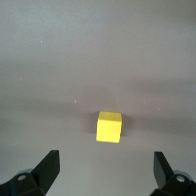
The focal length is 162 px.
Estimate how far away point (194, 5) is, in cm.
31.2
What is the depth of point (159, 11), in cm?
31.6
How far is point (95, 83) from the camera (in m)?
0.357
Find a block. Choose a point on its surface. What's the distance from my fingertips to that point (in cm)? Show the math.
Where the fingertips would meet: at (108, 155), depth ≈ 16.4 cm
Block: at (108, 127), depth ≈ 33.3 cm
Ahead = object depth - fingertip depth = 33.3 - 16.4 = 16.9 cm
Right of the fingertips ≈ -1.0 cm
Down from the fingertips ≈ 0.4 cm
Distance = √(ahead² + right² + down²) = √(16.9² + (-1.0)² + 0.4²) = 16.9 cm
